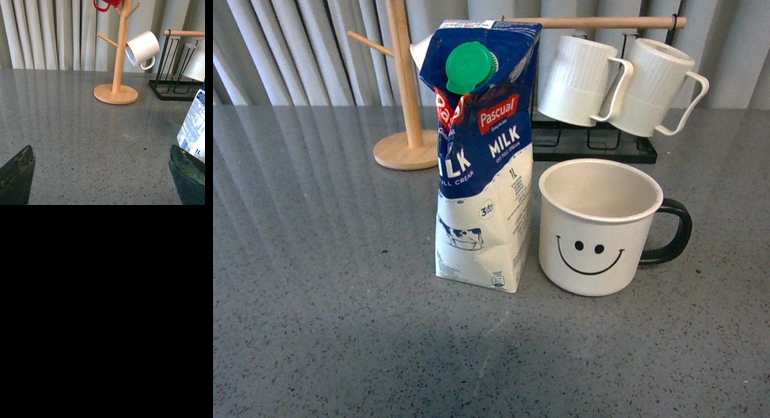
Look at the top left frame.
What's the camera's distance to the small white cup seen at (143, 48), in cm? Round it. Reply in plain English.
The distance from the camera to the small white cup seen at (143, 48) is 44 centimetres.
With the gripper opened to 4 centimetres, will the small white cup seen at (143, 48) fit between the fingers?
no
